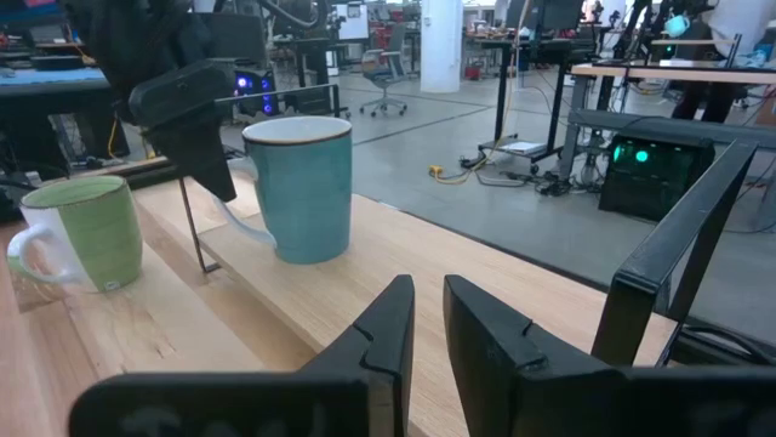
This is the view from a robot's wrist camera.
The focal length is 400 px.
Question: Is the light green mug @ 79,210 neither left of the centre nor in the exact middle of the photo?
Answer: No.

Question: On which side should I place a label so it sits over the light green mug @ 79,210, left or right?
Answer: Left.

